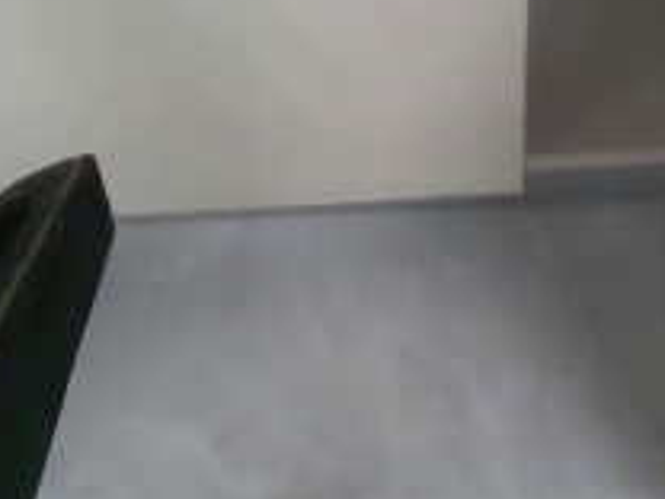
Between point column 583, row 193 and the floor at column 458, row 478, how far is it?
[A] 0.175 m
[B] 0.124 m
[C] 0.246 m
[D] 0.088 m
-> [C] 0.246 m
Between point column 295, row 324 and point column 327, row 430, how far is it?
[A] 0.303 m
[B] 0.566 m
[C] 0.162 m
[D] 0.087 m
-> [D] 0.087 m
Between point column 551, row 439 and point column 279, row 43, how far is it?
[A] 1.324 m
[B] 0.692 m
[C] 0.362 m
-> [C] 0.362 m
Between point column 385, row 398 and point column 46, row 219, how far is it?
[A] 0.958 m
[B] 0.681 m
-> [B] 0.681 m
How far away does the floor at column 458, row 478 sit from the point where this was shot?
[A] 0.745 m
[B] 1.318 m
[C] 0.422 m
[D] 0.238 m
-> [A] 0.745 m
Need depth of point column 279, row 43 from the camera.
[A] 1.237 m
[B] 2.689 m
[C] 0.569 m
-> [C] 0.569 m
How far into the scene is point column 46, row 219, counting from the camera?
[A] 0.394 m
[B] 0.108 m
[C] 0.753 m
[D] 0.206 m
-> [B] 0.108 m
